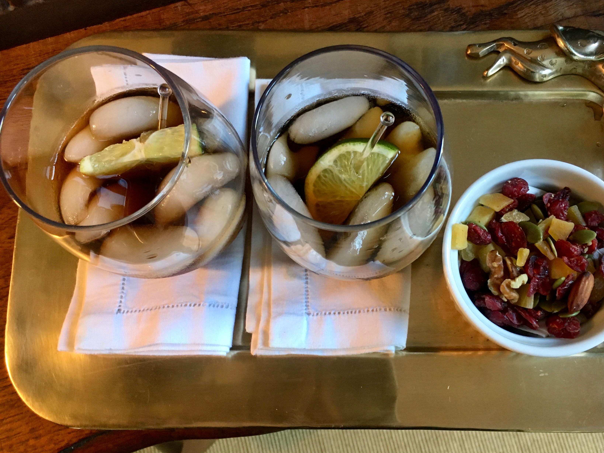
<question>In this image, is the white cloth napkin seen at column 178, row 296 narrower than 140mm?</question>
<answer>yes</answer>
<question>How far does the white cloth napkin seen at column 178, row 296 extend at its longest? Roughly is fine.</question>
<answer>roughly 146mm</answer>
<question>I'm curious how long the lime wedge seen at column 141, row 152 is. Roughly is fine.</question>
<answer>roughly 51mm</answer>
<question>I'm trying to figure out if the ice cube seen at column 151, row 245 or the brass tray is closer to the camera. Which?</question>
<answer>the ice cube</answer>
